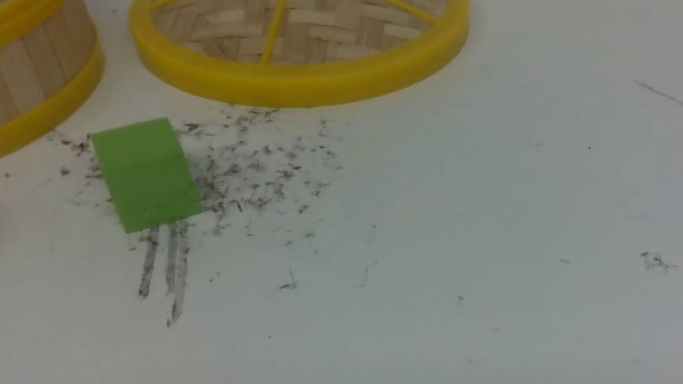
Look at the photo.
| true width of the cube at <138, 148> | 3 cm |
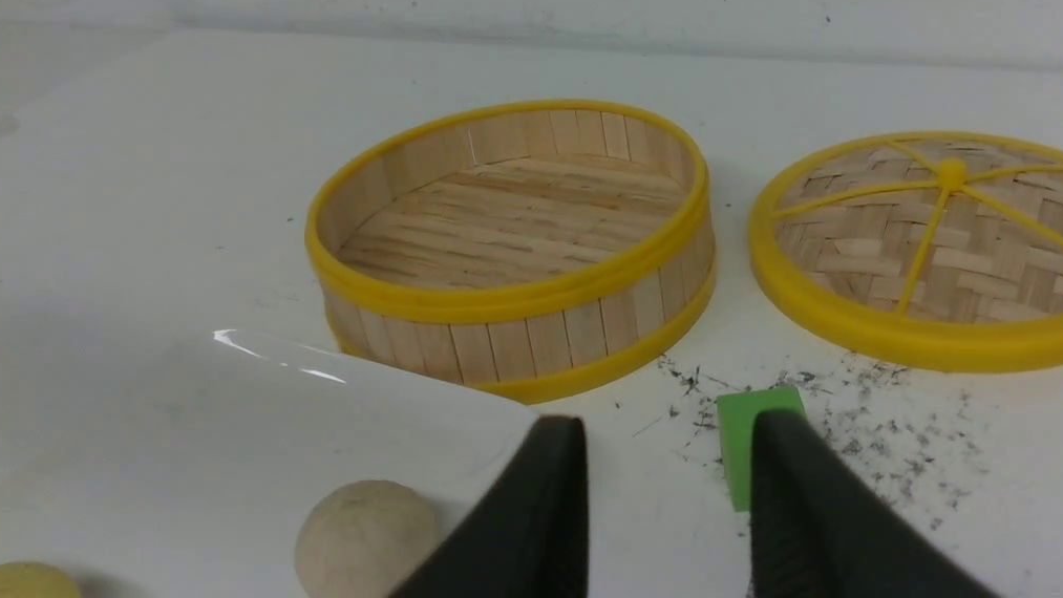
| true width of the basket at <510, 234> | 20 cm |
